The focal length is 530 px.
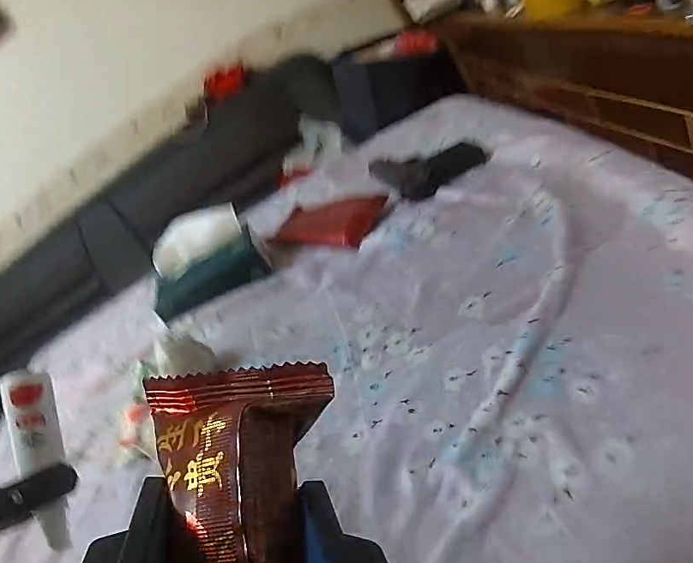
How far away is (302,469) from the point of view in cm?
34.5

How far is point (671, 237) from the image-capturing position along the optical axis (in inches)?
13.64

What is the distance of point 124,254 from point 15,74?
81.5 cm

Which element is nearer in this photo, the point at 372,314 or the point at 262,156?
the point at 372,314

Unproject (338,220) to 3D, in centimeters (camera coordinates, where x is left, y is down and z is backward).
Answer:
(0.8, -7.0, -61.2)

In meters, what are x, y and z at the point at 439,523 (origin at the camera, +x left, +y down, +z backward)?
(-0.056, 0.128, -0.264)

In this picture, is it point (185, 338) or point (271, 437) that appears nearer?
point (271, 437)

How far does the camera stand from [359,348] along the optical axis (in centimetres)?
42.9

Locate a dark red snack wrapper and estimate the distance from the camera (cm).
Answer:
[239,494], 9.6 cm

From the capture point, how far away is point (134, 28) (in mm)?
1568

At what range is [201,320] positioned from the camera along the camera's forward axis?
0.583m

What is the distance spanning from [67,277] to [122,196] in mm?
343

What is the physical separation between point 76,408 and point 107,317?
25.2 cm

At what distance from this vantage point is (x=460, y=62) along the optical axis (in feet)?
4.238

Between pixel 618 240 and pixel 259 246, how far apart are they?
40.1 cm

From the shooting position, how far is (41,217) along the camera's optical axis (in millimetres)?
1766

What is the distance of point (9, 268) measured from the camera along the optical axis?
66.10 inches

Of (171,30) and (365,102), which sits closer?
(365,102)
